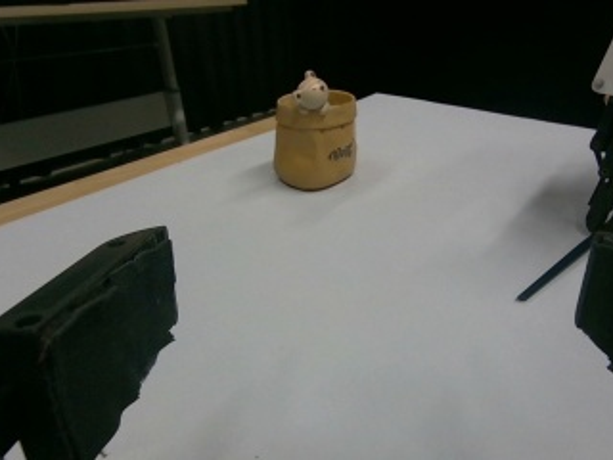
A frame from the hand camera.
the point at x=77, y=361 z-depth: 0.063 metres.
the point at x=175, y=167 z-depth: 0.473 metres.
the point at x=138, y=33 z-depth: 1.967 metres.
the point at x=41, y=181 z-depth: 1.979 metres.
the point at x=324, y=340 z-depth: 0.238 metres.
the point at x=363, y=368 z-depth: 0.219 metres.
